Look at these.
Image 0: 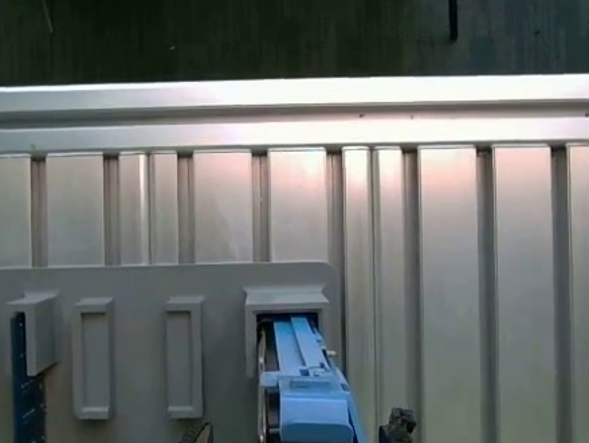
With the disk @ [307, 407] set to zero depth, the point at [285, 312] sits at twelve centimetres.
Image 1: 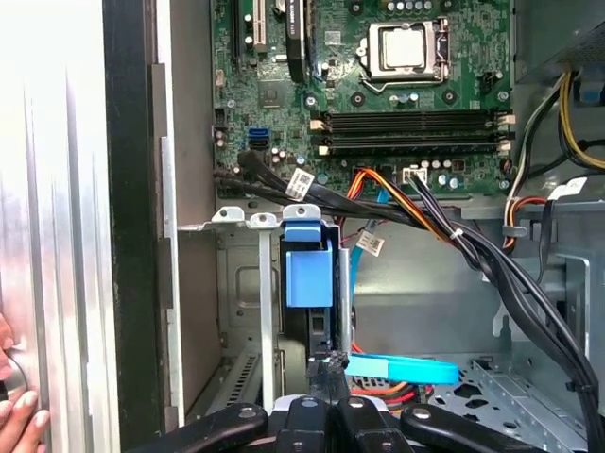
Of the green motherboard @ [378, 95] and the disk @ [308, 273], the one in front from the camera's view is the disk.
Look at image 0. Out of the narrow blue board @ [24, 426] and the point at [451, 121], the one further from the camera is the point at [451, 121].
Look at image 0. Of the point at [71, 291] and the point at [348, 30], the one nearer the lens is the point at [71, 291].
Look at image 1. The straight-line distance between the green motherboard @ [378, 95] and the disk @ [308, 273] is twenty centimetres.
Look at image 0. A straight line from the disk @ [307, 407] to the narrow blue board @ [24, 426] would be nineteen centimetres long.
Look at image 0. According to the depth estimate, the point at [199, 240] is twenty-eight centimetres from the camera.
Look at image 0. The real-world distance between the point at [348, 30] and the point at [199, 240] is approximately ninety-four centimetres.
